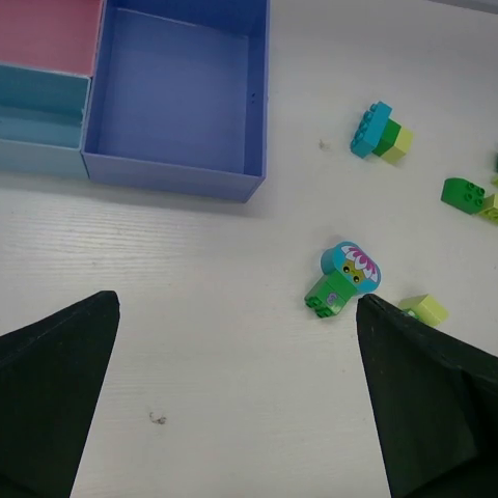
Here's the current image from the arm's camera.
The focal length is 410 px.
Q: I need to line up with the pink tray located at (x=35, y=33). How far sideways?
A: It's 23 cm to the left.
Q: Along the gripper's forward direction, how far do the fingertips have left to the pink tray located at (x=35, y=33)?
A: Approx. 38 cm.
